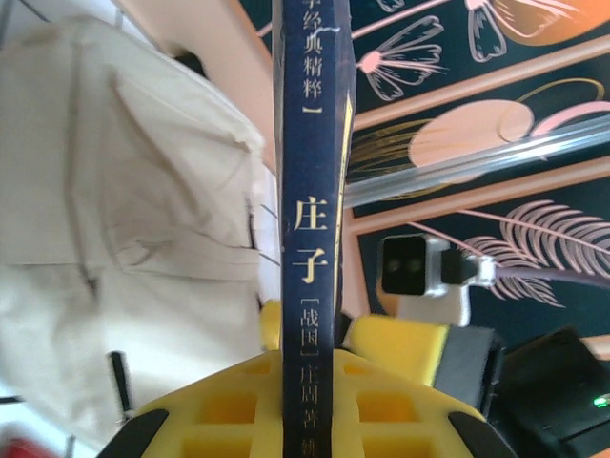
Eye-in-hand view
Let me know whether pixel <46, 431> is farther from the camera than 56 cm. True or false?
False.
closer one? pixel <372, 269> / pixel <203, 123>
Pixel <203, 123>.
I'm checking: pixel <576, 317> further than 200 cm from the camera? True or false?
False.
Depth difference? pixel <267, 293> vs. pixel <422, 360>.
~46.6 cm.
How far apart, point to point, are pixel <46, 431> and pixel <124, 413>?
~4.6 cm.
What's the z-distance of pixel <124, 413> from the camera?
~26.2 cm.
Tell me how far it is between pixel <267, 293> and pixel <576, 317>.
~59.6 cm.
